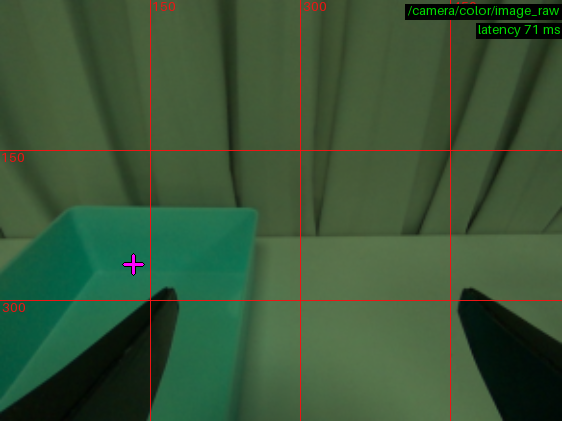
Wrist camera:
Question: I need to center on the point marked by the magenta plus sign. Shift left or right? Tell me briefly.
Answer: My answer: left.

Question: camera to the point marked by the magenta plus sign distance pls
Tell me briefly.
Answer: About 47.9 cm.

